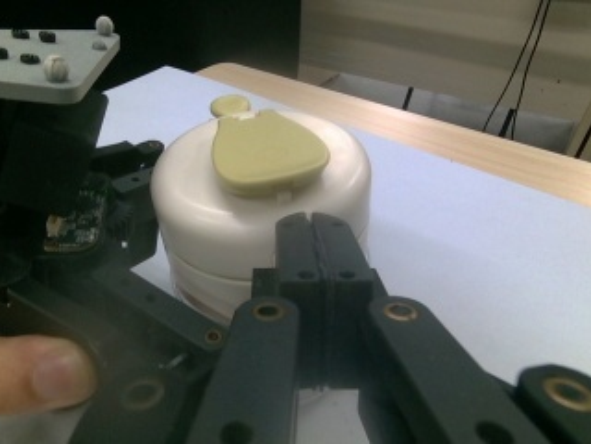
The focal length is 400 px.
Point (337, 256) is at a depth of 85 millimeters.
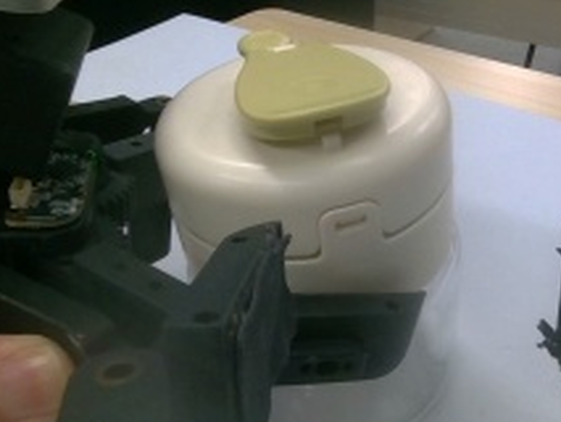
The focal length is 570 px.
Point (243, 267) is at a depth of 83 millimeters.
